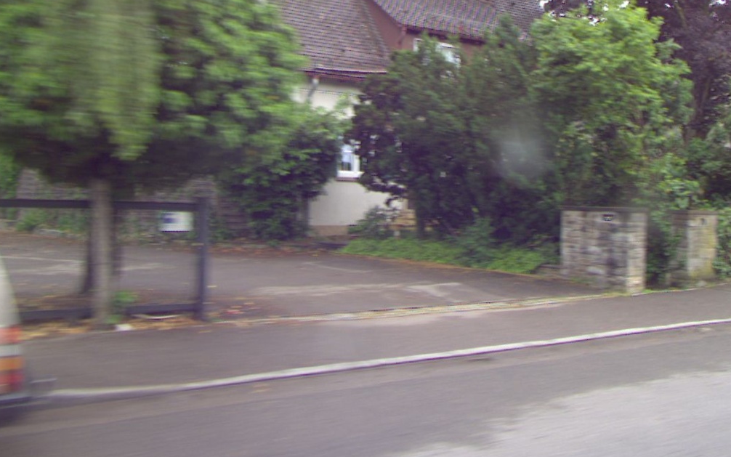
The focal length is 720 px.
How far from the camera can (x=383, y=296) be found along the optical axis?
411 inches

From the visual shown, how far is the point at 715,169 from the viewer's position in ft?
51.3

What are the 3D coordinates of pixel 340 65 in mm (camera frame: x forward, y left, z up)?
(19424, 689, 4318)

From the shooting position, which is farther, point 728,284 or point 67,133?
point 728,284

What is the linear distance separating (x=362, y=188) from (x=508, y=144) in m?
6.76

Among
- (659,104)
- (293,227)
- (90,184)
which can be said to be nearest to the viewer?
(90,184)

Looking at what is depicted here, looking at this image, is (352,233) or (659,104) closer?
(659,104)

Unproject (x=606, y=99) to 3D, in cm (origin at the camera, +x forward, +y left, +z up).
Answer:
(1258, -428, 220)

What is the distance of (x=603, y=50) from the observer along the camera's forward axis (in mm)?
12099

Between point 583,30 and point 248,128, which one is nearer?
point 248,128

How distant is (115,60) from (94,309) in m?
3.15

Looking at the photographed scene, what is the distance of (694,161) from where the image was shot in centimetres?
1583

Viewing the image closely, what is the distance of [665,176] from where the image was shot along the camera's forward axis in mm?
14124

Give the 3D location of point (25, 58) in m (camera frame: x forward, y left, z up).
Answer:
(6.64, 3.19, 1.54)

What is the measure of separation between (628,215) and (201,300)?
725cm

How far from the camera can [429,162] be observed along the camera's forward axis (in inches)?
588

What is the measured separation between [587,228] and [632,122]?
3.87 m

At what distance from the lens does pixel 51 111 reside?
21.9 ft

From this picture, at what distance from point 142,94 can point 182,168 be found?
265cm

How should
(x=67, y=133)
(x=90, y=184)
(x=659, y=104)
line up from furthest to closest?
(x=659, y=104) → (x=90, y=184) → (x=67, y=133)

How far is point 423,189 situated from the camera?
15.1 m

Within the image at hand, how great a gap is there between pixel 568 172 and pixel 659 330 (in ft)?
16.4

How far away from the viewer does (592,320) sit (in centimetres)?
907
